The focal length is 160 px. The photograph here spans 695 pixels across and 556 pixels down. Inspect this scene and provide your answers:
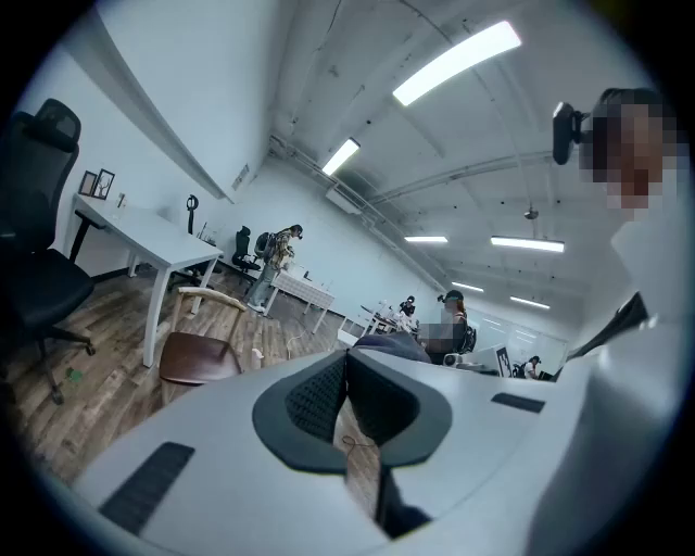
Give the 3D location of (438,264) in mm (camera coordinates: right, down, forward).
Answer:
(3324, -321, 5367)

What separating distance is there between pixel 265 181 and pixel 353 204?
7.565ft

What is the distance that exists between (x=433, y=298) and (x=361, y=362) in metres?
6.619

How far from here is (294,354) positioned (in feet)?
5.932

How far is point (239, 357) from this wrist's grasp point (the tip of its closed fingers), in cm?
164.6

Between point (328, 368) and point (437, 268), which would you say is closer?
point (328, 368)

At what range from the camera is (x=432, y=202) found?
3208 mm

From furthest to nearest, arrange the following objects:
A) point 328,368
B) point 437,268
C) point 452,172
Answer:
point 437,268, point 452,172, point 328,368

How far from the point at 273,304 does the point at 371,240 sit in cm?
326.6

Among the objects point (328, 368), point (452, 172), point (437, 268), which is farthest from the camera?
point (437, 268)

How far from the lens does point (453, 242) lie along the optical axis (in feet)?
14.001

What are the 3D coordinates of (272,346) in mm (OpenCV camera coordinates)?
(-842, 855, 1716)

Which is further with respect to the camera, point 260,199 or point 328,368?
point 260,199

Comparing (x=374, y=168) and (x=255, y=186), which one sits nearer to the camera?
(x=374, y=168)

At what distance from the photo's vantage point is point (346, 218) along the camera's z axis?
14.667ft

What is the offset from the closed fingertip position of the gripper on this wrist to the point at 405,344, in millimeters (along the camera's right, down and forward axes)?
(63, 30, 65)

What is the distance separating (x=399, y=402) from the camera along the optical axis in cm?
6.2

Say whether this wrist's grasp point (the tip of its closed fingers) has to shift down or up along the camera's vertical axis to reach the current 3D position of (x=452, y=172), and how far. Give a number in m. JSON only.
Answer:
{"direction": "up", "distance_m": 1.752}

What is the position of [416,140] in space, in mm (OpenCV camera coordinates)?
(1108, -2055, 2000)

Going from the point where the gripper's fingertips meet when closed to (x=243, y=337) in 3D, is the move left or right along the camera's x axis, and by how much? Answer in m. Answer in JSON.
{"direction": "left", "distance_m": 1.117}

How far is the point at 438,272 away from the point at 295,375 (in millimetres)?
6549

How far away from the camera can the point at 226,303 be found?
796mm

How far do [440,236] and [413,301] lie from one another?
171.1 centimetres

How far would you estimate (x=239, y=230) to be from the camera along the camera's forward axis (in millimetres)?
3490

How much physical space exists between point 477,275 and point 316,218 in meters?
5.652

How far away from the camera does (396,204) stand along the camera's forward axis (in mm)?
3978

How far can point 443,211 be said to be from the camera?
10.800ft
